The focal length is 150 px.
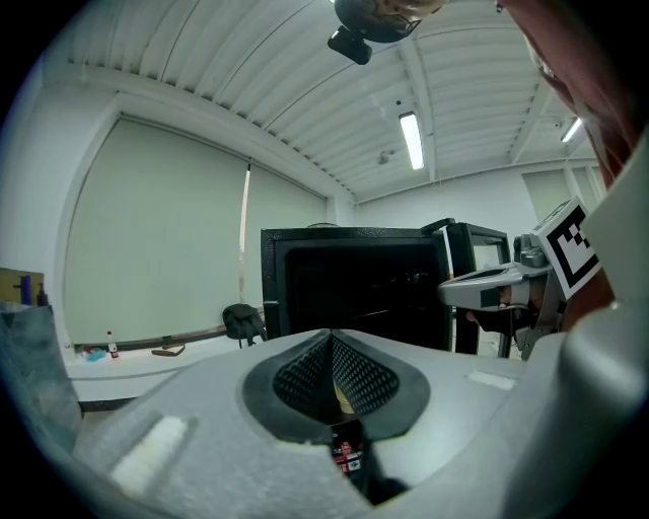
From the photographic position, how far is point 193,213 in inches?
46.77

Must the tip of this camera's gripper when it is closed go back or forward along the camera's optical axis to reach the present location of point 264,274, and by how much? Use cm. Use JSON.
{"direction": "forward", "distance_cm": 9.6}

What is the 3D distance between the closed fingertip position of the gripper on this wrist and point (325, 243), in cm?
14.4

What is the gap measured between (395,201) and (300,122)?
8.805 feet

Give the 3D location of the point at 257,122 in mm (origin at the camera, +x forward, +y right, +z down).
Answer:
(1446, -861, -1677)

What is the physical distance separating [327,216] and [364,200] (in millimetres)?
1148

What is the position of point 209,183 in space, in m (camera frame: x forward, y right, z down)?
(1.317, -1.250, -0.778)

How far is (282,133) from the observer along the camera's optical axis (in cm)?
170.8

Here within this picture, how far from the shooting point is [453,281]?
17.0 cm

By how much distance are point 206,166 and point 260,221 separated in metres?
0.907

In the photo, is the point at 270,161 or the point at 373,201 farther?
the point at 373,201

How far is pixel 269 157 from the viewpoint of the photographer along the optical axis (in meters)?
1.832

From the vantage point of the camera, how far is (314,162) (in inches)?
95.35

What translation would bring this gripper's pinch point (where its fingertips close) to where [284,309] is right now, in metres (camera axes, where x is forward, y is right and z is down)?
(0.095, -0.067, 0.022)

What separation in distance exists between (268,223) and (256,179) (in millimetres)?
619

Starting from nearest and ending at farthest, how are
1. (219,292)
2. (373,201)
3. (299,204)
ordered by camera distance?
(219,292), (299,204), (373,201)

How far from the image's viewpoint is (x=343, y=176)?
2.900 meters

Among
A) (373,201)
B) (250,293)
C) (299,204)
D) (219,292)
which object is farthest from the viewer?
(373,201)

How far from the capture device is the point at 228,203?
1511mm

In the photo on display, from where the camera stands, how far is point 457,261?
253 millimetres

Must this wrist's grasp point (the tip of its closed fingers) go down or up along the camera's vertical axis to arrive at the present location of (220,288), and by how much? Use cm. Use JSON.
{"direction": "down", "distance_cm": 28.4}

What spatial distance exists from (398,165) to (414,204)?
1010 mm

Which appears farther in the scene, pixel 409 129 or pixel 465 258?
pixel 409 129

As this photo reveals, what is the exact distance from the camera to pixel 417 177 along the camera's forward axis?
2928 millimetres

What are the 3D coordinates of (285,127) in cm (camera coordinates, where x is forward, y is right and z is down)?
(161.7, -53.3, -169.3)

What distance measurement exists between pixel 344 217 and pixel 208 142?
8.960 ft
